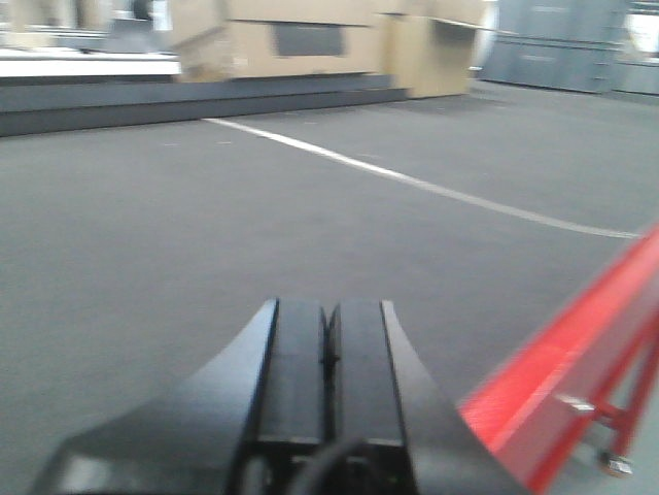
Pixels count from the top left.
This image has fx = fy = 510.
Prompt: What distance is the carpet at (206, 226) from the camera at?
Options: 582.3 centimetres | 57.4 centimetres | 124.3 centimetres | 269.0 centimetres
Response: 57.4 centimetres

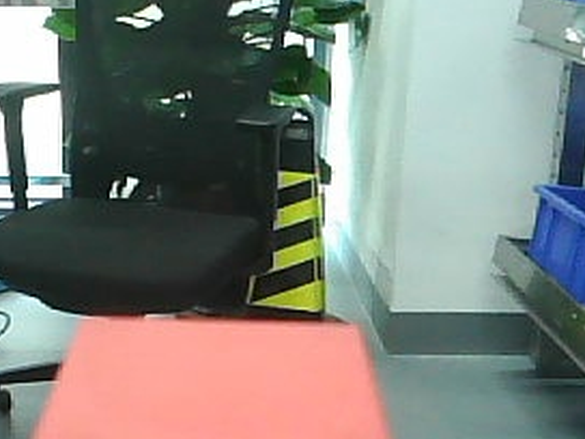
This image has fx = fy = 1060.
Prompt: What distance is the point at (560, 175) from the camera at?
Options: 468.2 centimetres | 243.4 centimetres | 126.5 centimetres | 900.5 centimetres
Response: 243.4 centimetres

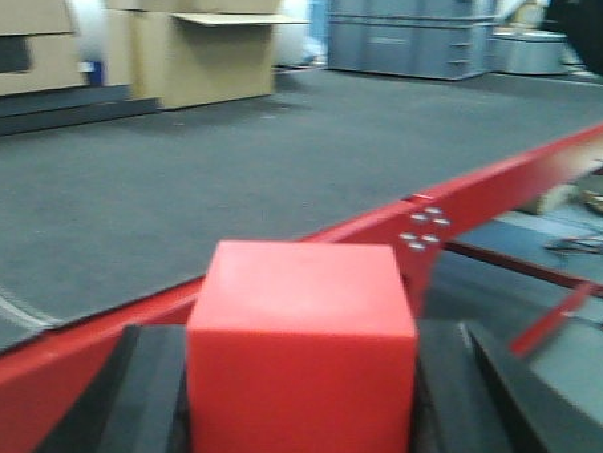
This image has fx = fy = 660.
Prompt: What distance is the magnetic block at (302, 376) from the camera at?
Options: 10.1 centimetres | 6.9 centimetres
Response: 10.1 centimetres

